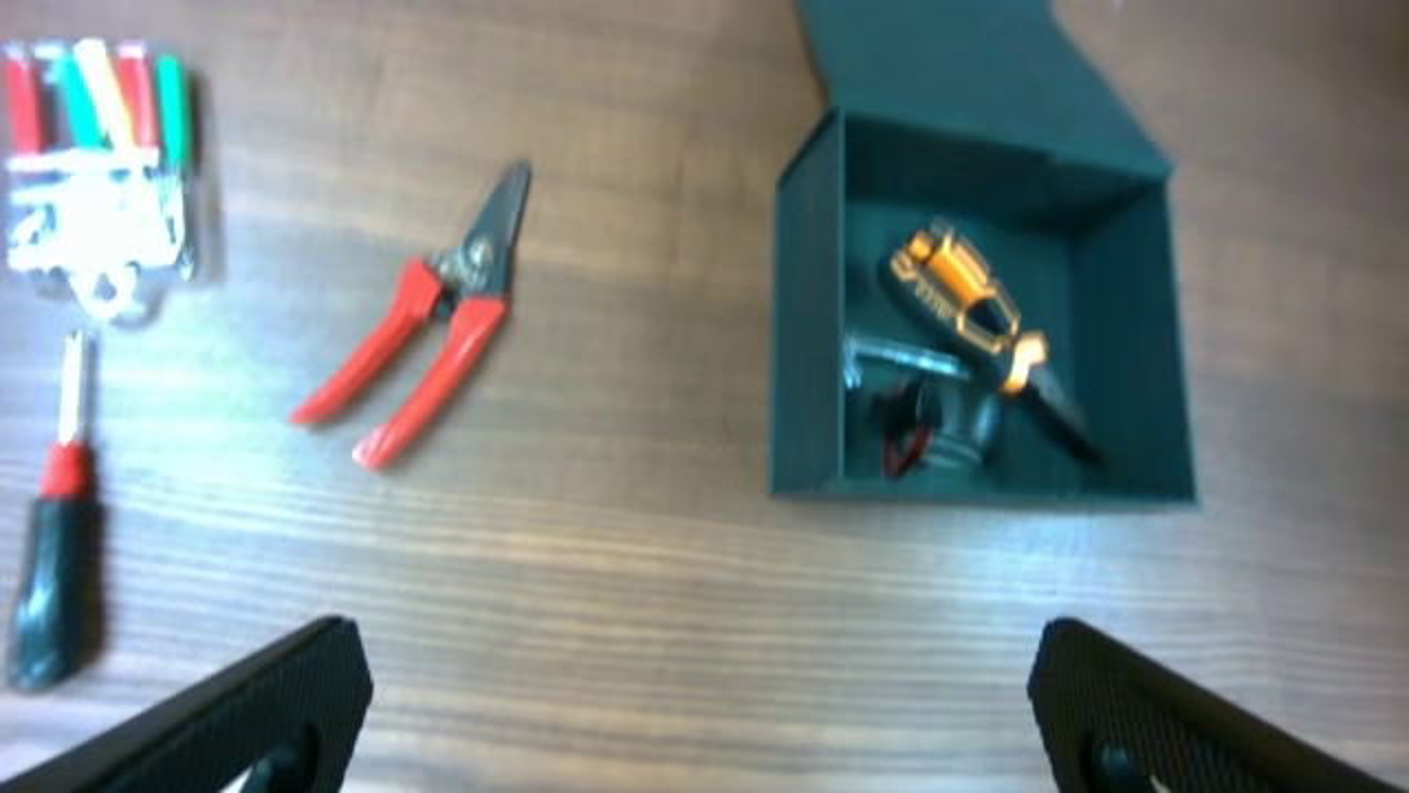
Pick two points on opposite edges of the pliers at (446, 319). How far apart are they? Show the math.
True span ≈ 4.9 cm
Opposite edges: (400, 284), (484, 349)
Span in pixels = √((484 - 400)² + (349 - 284)²) = 106 px
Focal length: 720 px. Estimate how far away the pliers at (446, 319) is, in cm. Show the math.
Depth = focal length · true span / span in pixels = 720 · 4.9 / 106 = 33.3 cm
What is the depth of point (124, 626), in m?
0.294
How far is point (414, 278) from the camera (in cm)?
33.6
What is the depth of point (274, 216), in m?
0.339
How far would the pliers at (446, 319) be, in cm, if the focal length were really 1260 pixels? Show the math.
Depth = focal length · true span / span in pixels = 1260 · 4.9 / 106 = 58.2 cm
